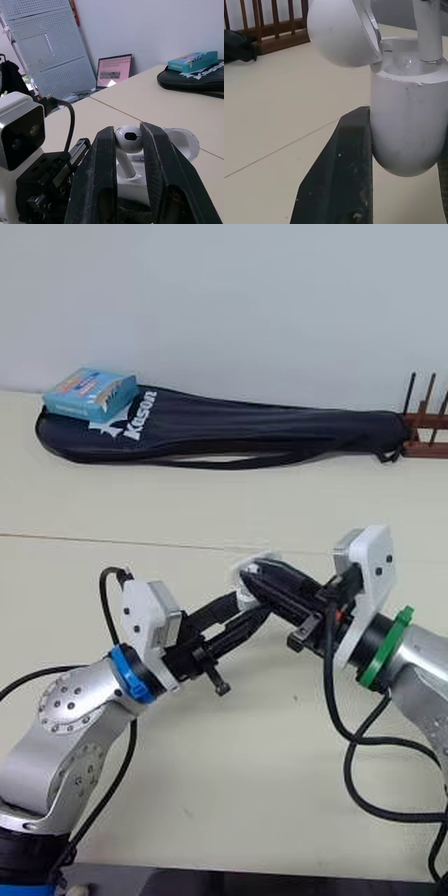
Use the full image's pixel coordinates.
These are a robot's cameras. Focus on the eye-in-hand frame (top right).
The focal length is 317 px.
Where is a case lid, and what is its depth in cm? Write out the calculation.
Pixel: (341, 22)
Edges: (311, 41), (372, 13)
Span in the image = sqrt((372 - 311)^2 + (41 - 13)^2) = 67 px
True span ≈ 1.6 cm
Distance from the camera = focal length * true span / span in the image = 317 * 1.6 / 67 = 7.6 cm
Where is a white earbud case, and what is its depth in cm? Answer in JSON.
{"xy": [412, 112], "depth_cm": 7.3}
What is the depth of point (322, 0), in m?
0.072
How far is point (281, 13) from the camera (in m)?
0.679
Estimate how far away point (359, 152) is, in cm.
7.0
